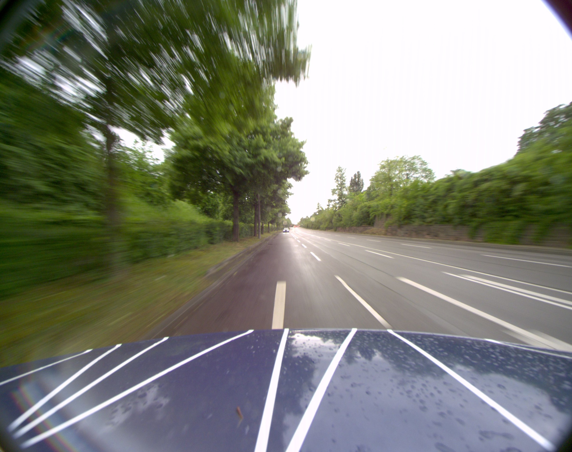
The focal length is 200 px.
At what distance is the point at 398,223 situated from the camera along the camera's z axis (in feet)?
72.3

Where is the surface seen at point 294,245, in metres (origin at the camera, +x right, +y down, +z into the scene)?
(0.71, 1.57, 18.28)

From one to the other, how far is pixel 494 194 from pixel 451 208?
278cm

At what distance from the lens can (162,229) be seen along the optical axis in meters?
6.24

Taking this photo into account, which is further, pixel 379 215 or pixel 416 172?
pixel 416 172

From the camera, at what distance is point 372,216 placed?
31177 mm

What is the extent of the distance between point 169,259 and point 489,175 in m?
18.7

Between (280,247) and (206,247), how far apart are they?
7.25 metres

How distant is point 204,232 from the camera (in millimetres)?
9408

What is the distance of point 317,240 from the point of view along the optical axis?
78.2ft

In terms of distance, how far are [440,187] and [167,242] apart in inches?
849

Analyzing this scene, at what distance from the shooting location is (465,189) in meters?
14.6

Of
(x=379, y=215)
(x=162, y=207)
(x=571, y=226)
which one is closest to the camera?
(x=571, y=226)

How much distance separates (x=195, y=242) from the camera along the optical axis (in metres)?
8.94

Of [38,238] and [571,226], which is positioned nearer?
[38,238]

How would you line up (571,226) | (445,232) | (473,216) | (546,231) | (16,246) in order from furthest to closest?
(445,232)
(473,216)
(546,231)
(571,226)
(16,246)

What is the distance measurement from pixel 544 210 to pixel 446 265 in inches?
235

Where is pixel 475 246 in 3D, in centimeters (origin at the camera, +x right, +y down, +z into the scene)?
(1198, 114, 1275)

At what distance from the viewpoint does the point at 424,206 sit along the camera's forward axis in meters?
19.3

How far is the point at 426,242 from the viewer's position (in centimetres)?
1686

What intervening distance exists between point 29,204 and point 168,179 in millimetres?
5121

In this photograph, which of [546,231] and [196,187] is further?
[196,187]

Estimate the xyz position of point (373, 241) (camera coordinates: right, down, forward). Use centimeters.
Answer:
(847, 132, 1959)
